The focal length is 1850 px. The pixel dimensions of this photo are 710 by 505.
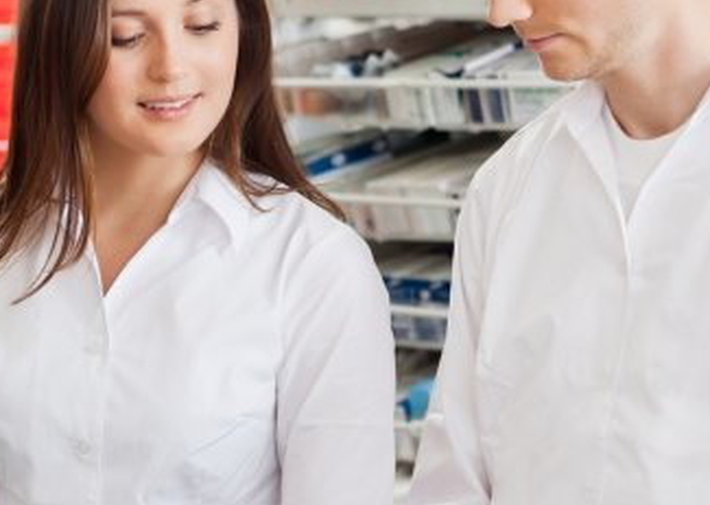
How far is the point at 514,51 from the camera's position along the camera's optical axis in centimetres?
231

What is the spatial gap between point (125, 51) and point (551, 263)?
0.47 m

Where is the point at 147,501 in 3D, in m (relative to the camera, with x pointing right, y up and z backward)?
(-0.21, -0.25, -1.83)

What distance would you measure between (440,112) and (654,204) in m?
0.56

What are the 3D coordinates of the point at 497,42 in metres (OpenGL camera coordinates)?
(0.18, 0.27, -2.42)

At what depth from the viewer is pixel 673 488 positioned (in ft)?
5.48

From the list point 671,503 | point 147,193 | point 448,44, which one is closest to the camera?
point 671,503

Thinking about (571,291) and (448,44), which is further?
(448,44)

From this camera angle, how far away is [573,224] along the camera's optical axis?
1.80m

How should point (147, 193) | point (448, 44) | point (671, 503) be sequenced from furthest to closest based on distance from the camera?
point (448, 44) > point (147, 193) > point (671, 503)

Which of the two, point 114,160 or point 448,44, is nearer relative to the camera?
point 114,160

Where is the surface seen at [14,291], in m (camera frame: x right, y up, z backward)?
(-0.35, -0.04, -1.91)

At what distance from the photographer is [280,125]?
203cm

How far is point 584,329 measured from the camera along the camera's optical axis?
175 centimetres

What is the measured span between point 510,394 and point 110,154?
20.2 inches

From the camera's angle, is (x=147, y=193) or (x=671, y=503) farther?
(x=147, y=193)

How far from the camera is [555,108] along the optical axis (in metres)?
1.86

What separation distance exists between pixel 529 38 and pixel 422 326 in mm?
626

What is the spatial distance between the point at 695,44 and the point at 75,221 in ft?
2.12

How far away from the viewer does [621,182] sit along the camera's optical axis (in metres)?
1.79

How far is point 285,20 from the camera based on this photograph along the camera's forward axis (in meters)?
2.55

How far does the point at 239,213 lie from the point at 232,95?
0.14 meters

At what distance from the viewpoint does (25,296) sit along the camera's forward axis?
189 centimetres
